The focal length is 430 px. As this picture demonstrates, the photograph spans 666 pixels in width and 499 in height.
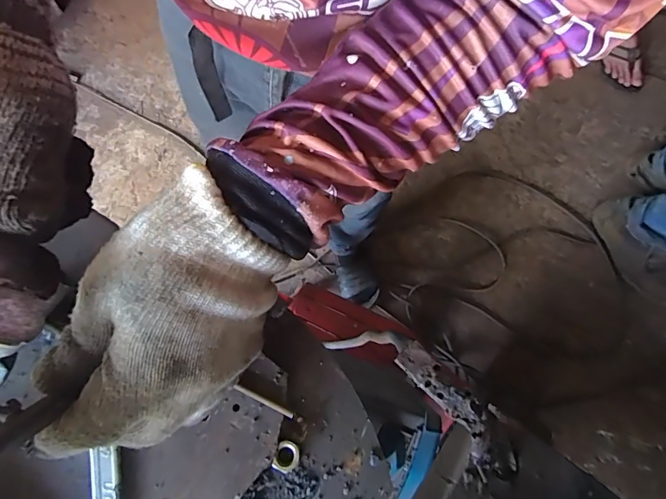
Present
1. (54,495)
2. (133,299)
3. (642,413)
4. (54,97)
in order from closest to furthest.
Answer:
(133,299), (54,97), (54,495), (642,413)

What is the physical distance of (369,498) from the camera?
0.912 feet

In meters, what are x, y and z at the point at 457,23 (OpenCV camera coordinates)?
(0.064, -0.116, 0.219)

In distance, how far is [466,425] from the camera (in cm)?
25.6

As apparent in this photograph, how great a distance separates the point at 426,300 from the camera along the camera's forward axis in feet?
3.696

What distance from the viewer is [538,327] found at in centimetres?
117.6

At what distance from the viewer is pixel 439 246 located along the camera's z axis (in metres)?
1.210

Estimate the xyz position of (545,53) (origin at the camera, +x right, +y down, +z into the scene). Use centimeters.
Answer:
(11.1, -10.3, 22.3)

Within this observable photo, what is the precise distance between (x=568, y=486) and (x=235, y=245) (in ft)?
0.917

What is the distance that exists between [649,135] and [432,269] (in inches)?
30.48

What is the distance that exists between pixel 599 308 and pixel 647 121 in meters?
0.594

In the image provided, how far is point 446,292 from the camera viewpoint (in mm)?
1137

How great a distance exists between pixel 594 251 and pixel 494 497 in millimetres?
1065

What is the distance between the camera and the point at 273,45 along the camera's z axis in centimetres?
30.8

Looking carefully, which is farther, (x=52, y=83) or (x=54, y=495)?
(x=54, y=495)

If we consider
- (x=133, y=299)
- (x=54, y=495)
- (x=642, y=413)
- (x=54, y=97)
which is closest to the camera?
(x=133, y=299)

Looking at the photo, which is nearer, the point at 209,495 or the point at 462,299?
the point at 209,495

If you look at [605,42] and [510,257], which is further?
[510,257]

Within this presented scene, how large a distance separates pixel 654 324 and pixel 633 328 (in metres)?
0.048

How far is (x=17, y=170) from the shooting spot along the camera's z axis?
19.9 cm

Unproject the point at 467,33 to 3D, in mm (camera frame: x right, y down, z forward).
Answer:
(68, -110, 218)

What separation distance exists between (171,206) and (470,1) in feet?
0.591

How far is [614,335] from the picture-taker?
116.3 centimetres
